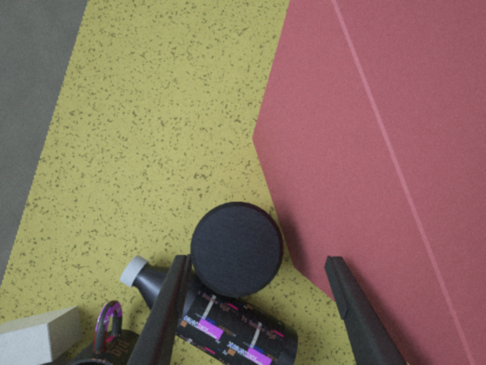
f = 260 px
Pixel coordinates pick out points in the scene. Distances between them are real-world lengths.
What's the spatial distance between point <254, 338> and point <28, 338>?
21.0 centimetres.
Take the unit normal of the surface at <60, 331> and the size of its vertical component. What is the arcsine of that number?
0°.
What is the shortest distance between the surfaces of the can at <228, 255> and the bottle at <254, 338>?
1.2 centimetres.
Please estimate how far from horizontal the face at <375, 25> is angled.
0°.
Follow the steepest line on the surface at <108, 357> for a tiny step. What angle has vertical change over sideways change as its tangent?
89°.
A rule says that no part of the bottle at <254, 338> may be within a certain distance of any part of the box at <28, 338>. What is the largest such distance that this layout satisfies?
6.7 centimetres.
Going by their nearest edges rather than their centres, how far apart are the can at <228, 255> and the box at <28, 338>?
15.4 centimetres.
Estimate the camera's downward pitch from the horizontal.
83°.
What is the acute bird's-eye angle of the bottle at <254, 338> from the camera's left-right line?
30°.
